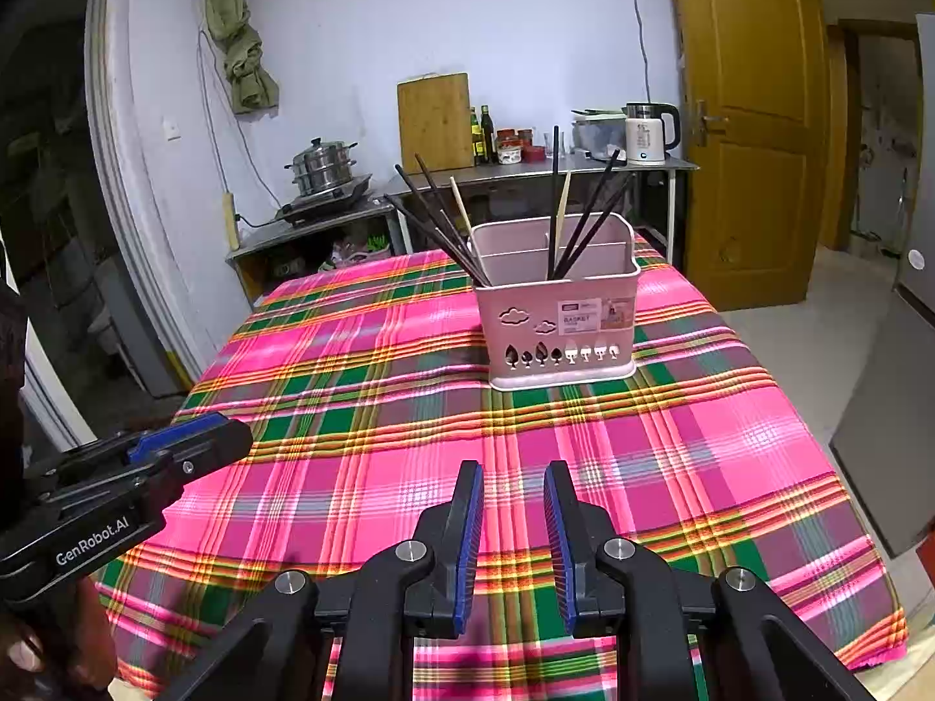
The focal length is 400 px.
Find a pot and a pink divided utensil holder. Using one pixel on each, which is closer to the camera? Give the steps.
Pot: pixel (319, 166), depth ≈ 126.0 cm
Pink divided utensil holder: pixel (568, 330), depth ≈ 35.8 cm
Compare the depths: 35.8 < 126.0
Closer: pink divided utensil holder
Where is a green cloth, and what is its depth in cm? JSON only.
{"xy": [254, 90], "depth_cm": 115.0}
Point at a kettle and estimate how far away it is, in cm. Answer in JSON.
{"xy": [643, 125], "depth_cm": 113.7}
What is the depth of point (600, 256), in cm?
36.1
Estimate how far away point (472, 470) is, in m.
0.114
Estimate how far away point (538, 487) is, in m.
0.300
